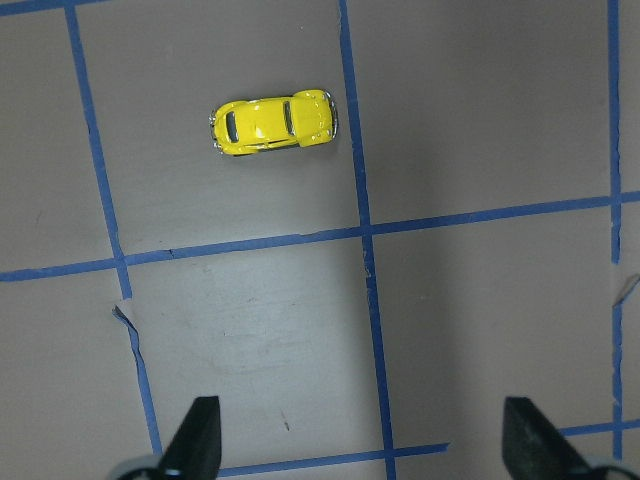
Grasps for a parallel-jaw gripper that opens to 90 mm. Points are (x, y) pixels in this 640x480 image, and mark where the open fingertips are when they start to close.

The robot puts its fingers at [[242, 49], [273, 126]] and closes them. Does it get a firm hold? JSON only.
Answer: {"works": false, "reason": "finger_hits_object"}

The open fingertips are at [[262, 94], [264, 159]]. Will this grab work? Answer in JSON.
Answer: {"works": true}

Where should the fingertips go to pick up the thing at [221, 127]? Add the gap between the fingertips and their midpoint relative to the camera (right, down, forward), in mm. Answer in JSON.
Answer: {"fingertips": [[267, 87], [279, 161]], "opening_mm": 67, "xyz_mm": [-46, -105, 425]}

